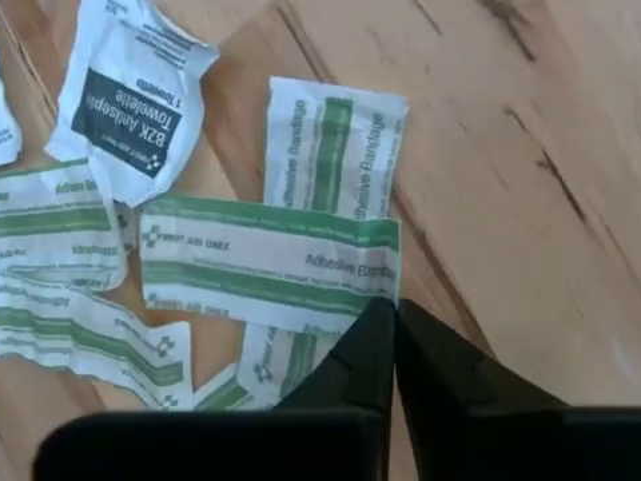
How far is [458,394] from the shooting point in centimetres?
5.9

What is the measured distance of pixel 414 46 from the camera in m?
0.098

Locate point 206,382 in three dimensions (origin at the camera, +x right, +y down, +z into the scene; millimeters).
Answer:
(-35, 44, 136)

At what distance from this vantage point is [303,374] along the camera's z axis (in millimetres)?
121

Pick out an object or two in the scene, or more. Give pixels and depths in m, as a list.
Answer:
- green-striped adhesive bandage packet (267,261): 0.117 m
- white towelette square (135,92): 0.126 m

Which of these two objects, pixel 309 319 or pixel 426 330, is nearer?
pixel 426 330

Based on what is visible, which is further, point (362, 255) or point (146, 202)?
point (146, 202)

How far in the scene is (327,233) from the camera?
110mm

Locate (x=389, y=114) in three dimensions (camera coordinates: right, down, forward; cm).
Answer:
(1.6, -3.0, 10.1)

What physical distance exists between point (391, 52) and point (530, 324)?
0.071m

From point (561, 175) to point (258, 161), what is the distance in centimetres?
7.5

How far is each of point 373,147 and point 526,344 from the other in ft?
0.195

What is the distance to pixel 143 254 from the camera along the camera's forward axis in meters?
0.135

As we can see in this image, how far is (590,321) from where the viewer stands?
0.092 metres

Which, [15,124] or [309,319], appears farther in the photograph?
[15,124]

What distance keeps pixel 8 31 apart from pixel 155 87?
0.062 metres

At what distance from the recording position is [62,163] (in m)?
0.142

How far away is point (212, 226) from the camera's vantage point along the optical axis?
12.3 cm
